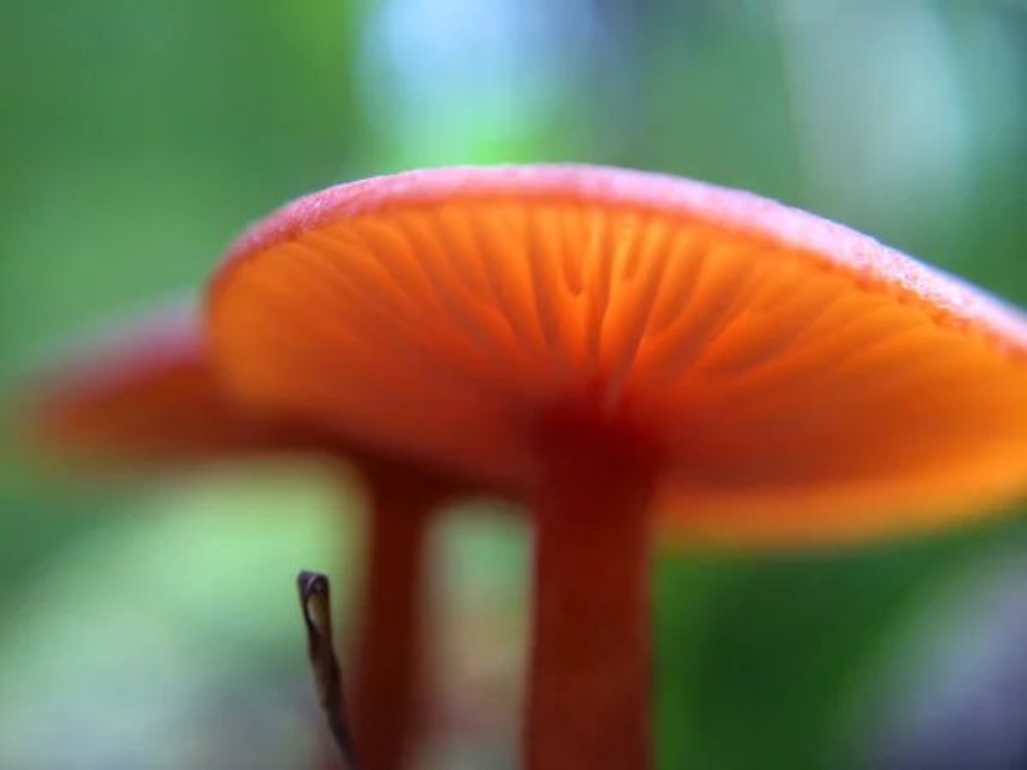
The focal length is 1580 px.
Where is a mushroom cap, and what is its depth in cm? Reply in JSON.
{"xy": [139, 401], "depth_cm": 6.5}
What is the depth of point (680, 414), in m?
0.054
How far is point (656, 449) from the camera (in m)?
0.055
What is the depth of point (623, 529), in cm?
5.4
